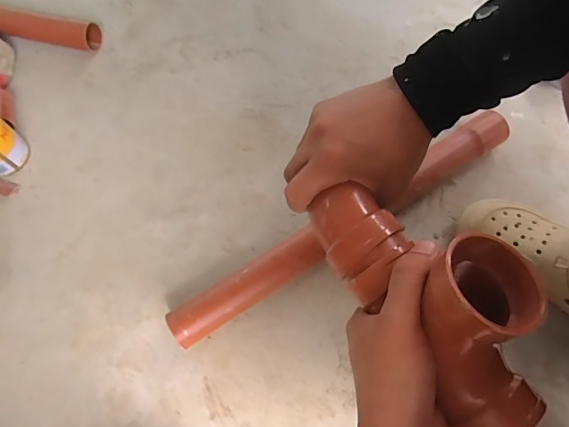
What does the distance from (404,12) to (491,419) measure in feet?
2.612

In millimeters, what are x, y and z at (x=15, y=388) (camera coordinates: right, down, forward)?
(-383, 249, 565)

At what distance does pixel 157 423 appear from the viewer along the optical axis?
1.806 feet

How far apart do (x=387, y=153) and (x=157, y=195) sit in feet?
1.563

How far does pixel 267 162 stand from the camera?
699 millimetres

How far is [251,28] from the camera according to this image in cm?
82.6

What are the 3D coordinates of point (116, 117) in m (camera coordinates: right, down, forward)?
(-0.308, -0.176, 0.730)

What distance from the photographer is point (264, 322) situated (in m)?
0.601

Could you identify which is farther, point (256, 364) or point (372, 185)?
point (256, 364)

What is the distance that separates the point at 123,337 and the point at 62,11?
2.338 ft

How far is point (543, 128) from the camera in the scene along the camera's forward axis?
70.3cm

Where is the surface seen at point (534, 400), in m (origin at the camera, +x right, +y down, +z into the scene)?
(0.162, 0.121, 0.258)

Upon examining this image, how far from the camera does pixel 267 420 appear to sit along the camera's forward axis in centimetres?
55.1

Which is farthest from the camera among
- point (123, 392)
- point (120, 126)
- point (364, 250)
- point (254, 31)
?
point (254, 31)

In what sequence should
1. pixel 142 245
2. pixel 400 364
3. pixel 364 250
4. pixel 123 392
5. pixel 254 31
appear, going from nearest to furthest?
pixel 400 364, pixel 364 250, pixel 123 392, pixel 142 245, pixel 254 31

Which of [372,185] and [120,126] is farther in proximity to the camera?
[120,126]

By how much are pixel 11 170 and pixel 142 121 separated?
0.771 ft

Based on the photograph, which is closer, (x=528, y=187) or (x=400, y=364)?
(x=400, y=364)

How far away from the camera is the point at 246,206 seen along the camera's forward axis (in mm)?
666

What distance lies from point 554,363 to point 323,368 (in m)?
0.324

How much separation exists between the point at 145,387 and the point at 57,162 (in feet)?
1.372

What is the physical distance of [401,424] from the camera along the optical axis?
0.236 meters

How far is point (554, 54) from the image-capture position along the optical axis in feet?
0.900
